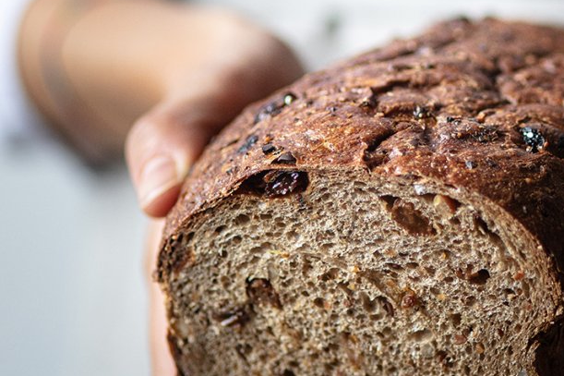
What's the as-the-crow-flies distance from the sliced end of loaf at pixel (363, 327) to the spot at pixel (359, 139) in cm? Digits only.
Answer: 5.4
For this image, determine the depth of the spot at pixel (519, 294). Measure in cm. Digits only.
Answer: 41.8
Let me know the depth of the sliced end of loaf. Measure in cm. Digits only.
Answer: 43.7
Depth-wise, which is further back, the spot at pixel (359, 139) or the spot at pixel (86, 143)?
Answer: spot at pixel (86, 143)
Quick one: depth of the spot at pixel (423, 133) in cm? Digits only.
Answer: 42.3
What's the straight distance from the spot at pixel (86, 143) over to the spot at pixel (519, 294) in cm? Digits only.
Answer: 26.2
